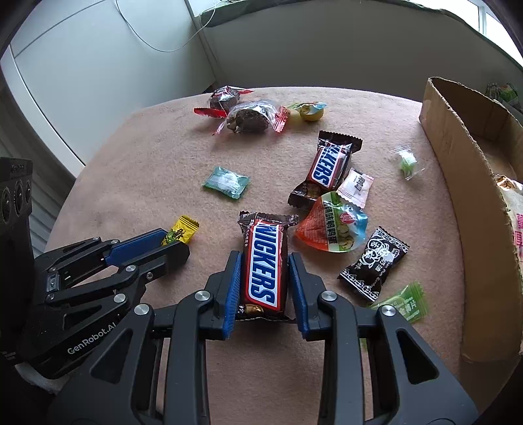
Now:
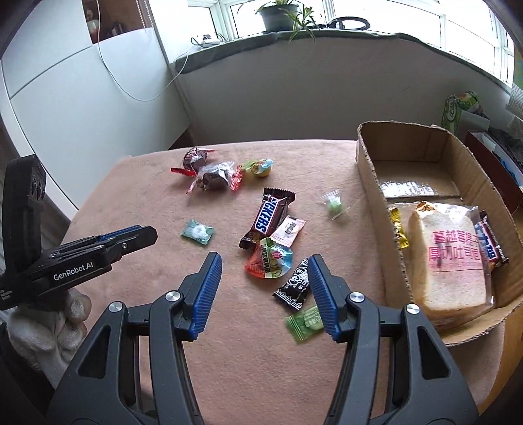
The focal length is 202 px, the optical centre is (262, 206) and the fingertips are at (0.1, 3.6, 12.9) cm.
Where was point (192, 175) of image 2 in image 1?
[220, 116]
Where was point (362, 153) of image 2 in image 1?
[440, 107]
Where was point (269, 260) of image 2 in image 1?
[336, 225]
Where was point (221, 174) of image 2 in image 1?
[261, 111]
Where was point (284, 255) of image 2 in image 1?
[357, 219]
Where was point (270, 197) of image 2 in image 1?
[328, 143]
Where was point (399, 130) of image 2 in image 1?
[465, 96]
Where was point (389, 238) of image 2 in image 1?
[490, 210]
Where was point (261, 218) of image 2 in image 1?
[321, 165]
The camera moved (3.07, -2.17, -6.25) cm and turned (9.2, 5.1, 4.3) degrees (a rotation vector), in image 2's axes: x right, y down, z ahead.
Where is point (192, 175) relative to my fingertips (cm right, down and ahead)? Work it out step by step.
Match in image 1: (220, 116)
Lens distortion: too large to triangulate
Depth by eye ≈ 31.0 cm
Right of the camera ≈ -11.4 cm
Down from the camera ≈ -5.0 cm
From the fingertips = (right, down, depth) − fingertips = (-11.4, -5.0, 31.0) − (0.1, 3.6, 12.9) = (-11.5, -8.6, 18.1) cm
Would closing now pinch that exact spot? no
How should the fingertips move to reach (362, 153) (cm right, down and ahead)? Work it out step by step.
Match in image 1: (440, 107)
Lens distortion: too large to triangulate
Depth by eye ≈ 19.7 cm
Right of the camera ≈ 11.0 cm
Down from the camera ≈ -5.9 cm
From the fingertips = (right, down, depth) − fingertips = (11.0, -5.9, 19.7) − (0.1, 3.6, 12.9) = (10.9, -9.5, 6.8) cm
Would closing now pinch that exact spot? no
